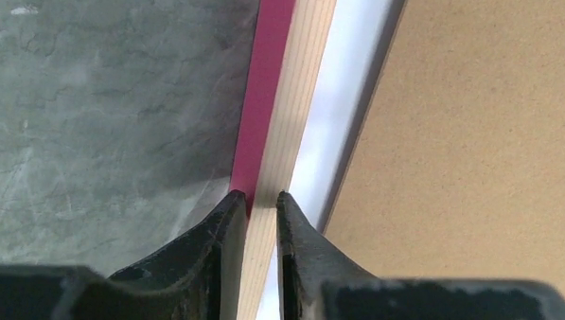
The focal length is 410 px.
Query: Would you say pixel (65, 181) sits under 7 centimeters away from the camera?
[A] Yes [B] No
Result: [B] No
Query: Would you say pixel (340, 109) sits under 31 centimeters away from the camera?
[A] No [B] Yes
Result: [B] Yes
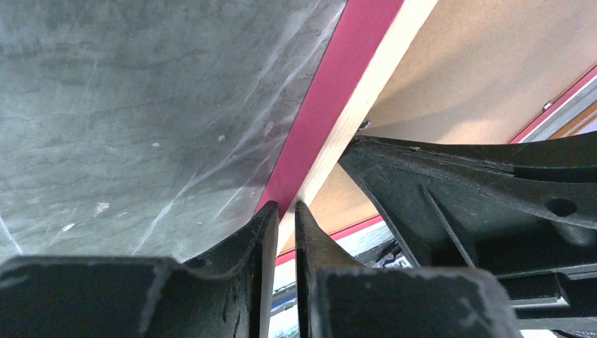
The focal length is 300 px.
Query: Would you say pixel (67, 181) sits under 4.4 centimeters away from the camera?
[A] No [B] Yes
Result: [A] No
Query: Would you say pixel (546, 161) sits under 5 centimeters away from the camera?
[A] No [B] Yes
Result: [A] No
